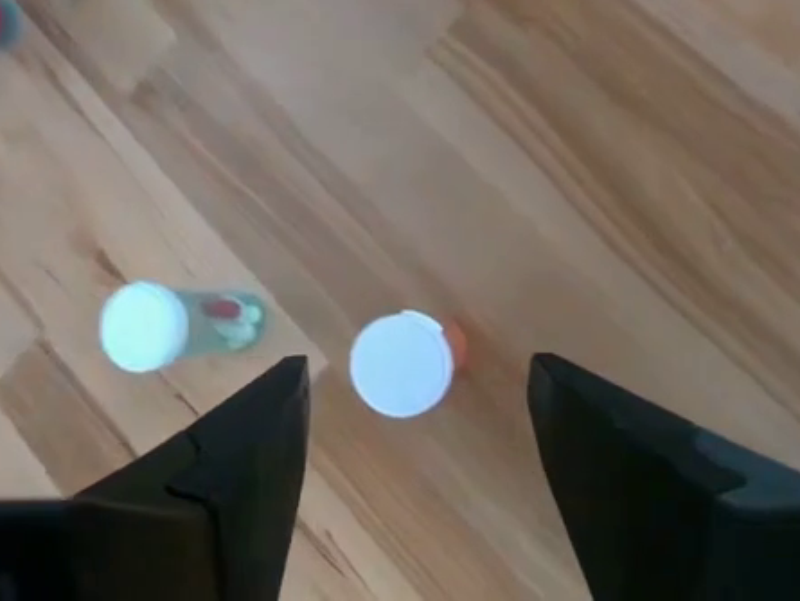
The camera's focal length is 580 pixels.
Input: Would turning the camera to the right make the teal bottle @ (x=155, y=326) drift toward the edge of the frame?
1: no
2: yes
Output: 2
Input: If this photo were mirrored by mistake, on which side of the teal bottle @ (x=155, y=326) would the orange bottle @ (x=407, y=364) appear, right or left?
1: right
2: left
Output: 2
